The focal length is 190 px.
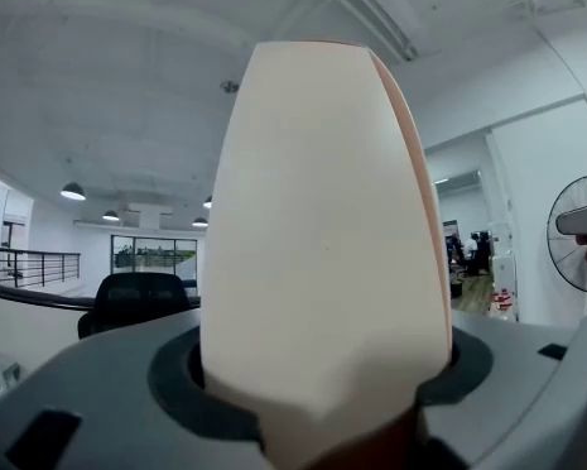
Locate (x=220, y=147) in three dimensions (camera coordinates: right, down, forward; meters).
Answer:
(-1.671, -1.887, 3.872)

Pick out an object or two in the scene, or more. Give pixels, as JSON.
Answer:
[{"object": "folder", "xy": [321, 265]}]

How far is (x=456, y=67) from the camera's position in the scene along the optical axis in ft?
3.60

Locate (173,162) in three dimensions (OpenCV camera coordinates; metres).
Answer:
(-3.041, -1.700, 4.230)

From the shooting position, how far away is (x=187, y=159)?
4.19 m

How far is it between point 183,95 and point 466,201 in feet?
23.90

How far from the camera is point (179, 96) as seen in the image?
94.45 inches

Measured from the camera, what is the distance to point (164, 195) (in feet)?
19.02

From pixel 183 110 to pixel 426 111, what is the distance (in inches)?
145.76

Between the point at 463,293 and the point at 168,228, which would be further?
the point at 168,228

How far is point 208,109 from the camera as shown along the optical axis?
276.1 centimetres

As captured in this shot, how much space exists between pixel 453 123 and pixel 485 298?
3.15m

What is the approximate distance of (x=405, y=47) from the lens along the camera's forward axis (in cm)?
130.4

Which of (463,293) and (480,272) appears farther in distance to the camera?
(480,272)

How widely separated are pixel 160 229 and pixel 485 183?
8.72 meters

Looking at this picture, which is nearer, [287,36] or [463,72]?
[463,72]

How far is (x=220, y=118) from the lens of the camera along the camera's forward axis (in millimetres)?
3005

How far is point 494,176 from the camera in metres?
2.07
